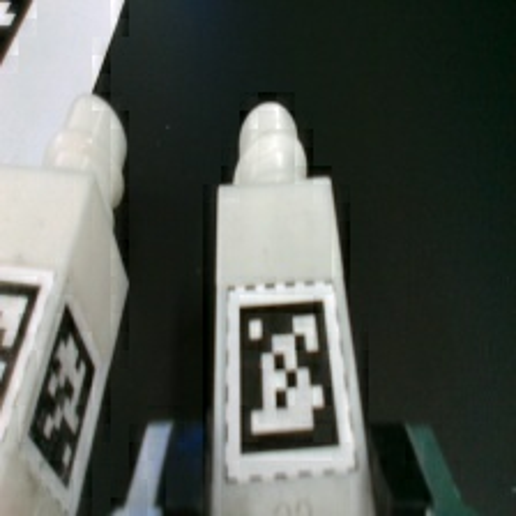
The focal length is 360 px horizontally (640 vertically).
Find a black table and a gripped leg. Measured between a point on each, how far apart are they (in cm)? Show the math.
Black table: at (415, 139), depth ≈ 15.0 cm
Gripped leg: at (286, 300), depth ≈ 8.2 cm
Offset in the image plane ≈ 6.6 cm
Depth offset = 15.0 − 8.2 = 6.8 cm
Straight-line distance = √(offset in the image plane² + depth offset²) = √(6.6² + 6.8²) = 9.5 cm
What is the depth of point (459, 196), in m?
0.137
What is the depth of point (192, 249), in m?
0.131
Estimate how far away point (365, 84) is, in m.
0.163
